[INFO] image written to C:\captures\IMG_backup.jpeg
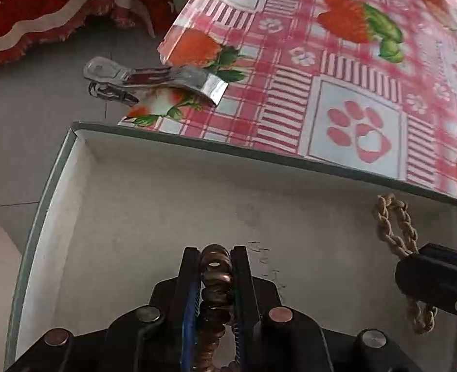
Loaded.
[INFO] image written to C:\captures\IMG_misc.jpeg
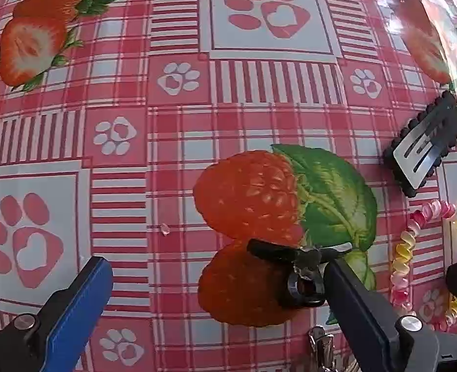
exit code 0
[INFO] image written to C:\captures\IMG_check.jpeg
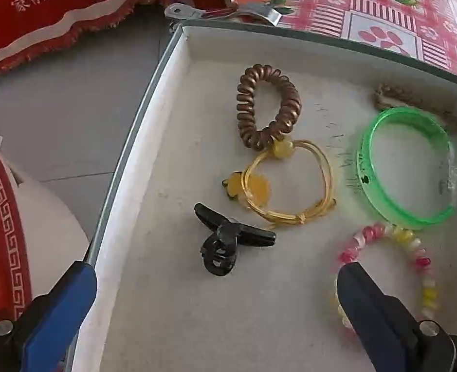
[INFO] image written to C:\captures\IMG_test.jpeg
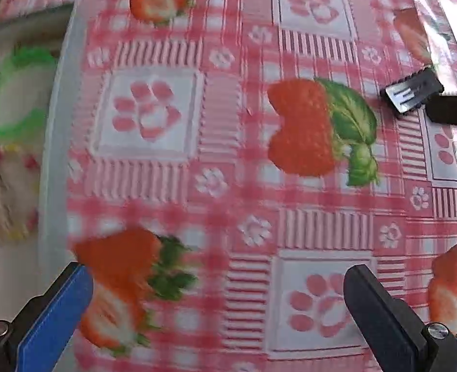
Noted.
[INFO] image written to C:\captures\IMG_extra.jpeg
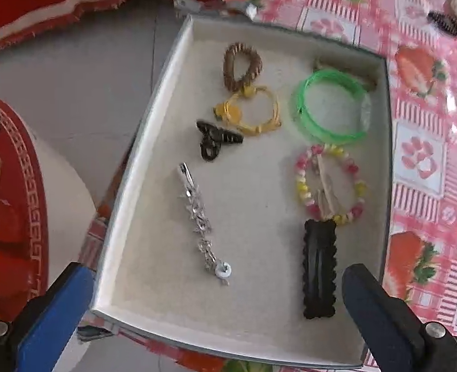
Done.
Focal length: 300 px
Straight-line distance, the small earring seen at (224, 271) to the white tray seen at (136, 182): 10 centimetres.
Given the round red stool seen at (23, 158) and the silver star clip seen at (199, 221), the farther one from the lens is the round red stool.
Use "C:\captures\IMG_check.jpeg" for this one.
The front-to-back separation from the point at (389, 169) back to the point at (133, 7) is 63 centimetres.
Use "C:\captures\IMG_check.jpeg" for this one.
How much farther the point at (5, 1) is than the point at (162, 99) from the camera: 47 centimetres.
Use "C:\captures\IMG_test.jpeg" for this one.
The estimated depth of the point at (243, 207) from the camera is 19 centimetres.
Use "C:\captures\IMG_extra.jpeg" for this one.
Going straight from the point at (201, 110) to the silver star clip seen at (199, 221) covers 10 centimetres.
